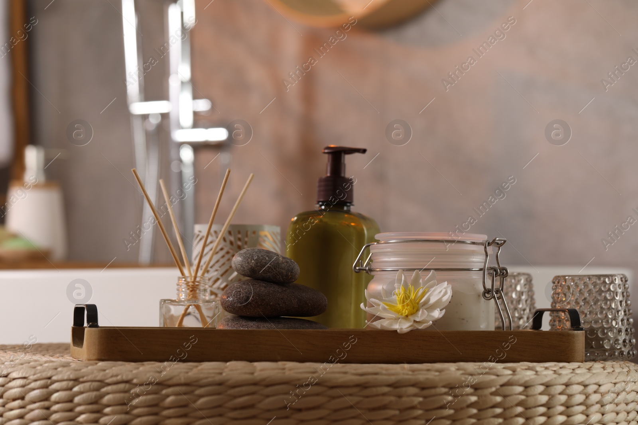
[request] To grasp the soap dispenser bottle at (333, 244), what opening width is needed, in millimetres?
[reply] Approx. 80 mm.
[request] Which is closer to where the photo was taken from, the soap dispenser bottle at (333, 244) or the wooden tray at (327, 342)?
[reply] The wooden tray.
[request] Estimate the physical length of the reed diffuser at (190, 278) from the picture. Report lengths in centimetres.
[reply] Approx. 14.3 cm.
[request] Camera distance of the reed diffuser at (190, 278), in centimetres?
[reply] Approx. 76.5 cm.
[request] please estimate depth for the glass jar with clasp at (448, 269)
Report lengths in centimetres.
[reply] Approx. 70.4 cm.
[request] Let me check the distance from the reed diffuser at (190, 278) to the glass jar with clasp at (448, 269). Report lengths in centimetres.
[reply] Approx. 23.2 cm.
